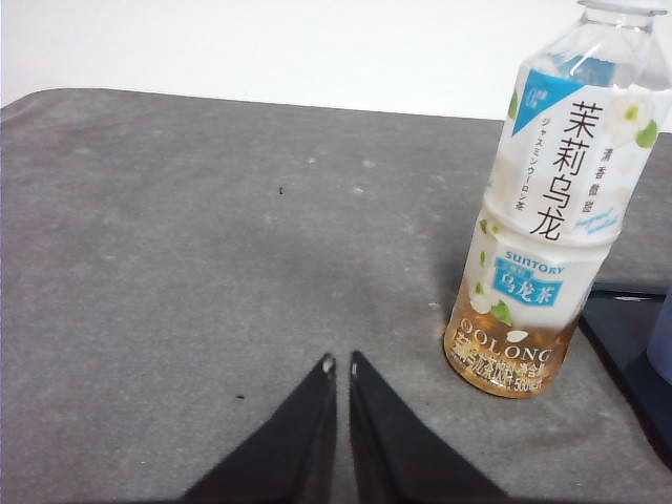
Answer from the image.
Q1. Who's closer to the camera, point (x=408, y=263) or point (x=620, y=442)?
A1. Going with point (x=620, y=442).

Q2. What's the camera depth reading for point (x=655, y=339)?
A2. 29.9 centimeters or so.

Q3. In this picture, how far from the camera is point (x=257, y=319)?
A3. The depth is 31.4 centimeters.

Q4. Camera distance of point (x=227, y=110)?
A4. 65.8 centimeters from the camera.

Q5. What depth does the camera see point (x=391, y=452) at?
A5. The depth is 7.6 centimeters.

